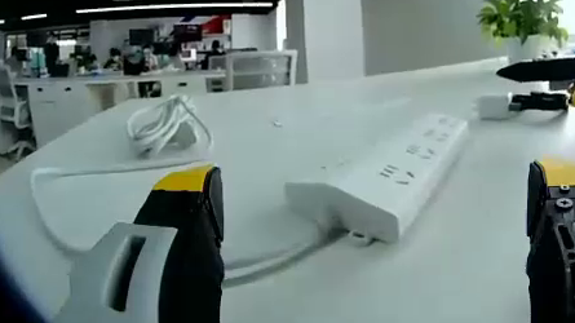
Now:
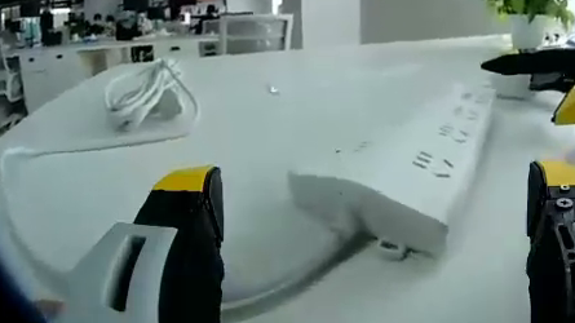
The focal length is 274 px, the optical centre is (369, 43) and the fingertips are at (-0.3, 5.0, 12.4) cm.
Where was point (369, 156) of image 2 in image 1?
[347, 170]
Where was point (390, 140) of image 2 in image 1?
[367, 157]
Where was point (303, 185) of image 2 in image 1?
[295, 192]
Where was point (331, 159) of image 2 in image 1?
[318, 173]
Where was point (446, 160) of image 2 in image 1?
[409, 172]
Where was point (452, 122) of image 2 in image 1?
[421, 142]
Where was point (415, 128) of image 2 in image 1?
[388, 147]
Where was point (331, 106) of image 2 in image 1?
[327, 135]
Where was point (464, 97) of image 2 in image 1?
[440, 121]
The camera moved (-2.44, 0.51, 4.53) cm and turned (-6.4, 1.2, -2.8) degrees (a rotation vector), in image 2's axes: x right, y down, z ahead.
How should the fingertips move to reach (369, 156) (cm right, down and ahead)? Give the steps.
Same point in image 1: (347, 170)
Lens distortion: too large to triangulate
Estimated depth ≈ 14.6 cm
Right of the camera ≈ 0.0 cm
Down from the camera ≈ 6.4 cm
Offset = (right, down, depth) - fingertips = (0.0, 6.4, 14.6) - (-0.3, 5.0, 12.4) = (0.3, 1.4, 2.2) cm
If I closed now, would that point be between the fingertips? no
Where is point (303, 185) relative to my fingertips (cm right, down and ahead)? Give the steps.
Same point in image 1: (295, 192)
Lens distortion: too large to triangulate
Estimated depth ≈ 13.2 cm
Right of the camera ≈ -3.6 cm
Down from the camera ≈ 7.7 cm
Offset = (right, down, depth) - fingertips = (-3.6, 7.7, 13.2) - (-0.3, 5.0, 12.4) = (-3.3, 2.7, 0.8) cm
If I closed now, would that point be between the fingertips? no
